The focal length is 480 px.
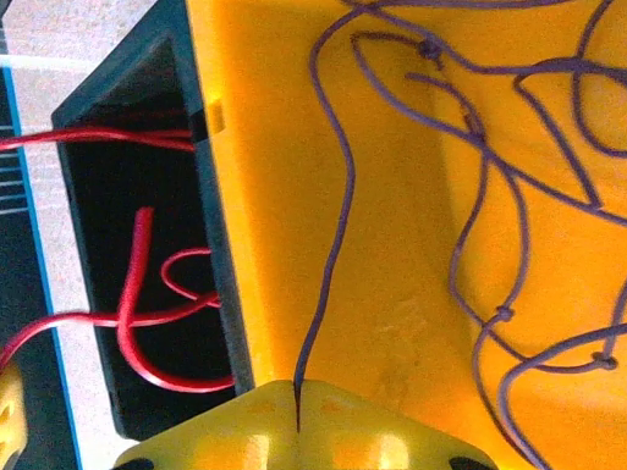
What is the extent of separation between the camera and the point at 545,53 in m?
0.124

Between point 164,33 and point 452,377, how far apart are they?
12.9cm

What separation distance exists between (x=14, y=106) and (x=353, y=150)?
0.653m

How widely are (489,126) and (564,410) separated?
85 mm

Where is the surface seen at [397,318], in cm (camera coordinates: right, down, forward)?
(2.3, 2.3, 13.5)

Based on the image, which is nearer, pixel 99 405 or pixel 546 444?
pixel 546 444

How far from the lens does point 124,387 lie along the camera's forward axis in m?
0.203

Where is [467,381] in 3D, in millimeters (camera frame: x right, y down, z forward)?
(49, 47, 154)

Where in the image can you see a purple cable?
[339, 226]

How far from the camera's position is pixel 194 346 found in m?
0.222

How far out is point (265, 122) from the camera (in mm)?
109

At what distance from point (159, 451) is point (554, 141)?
0.118m

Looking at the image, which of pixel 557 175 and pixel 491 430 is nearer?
pixel 557 175

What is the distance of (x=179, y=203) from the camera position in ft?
0.804

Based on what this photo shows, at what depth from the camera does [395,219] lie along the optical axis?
0.137 meters

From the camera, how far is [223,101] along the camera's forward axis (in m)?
0.103

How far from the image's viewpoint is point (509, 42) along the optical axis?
0.427ft
